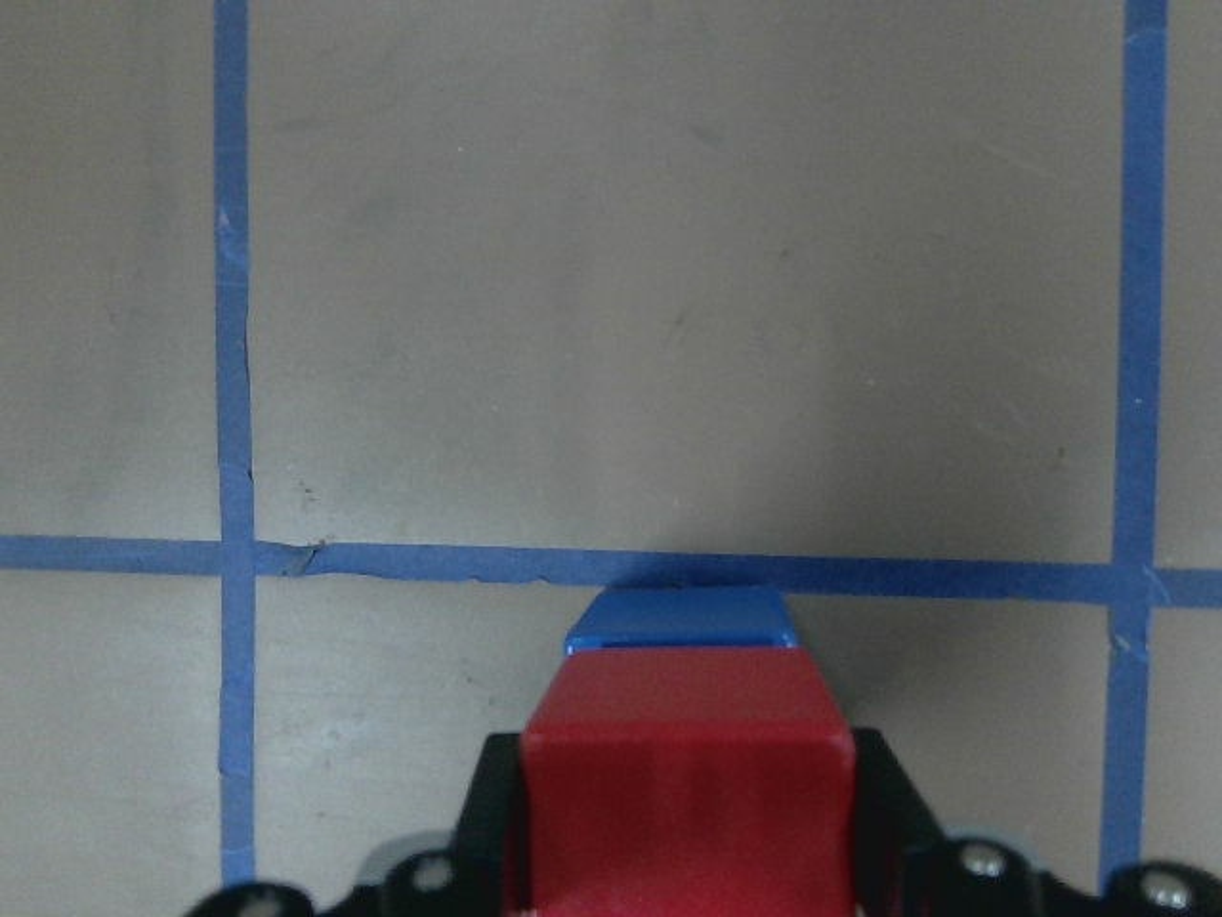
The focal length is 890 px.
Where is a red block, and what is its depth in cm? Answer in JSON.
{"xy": [690, 772], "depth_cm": 13.4}
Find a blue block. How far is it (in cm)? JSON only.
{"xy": [728, 616], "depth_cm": 20.0}
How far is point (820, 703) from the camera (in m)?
0.14
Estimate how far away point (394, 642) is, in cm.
24.7
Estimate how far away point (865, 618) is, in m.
0.23
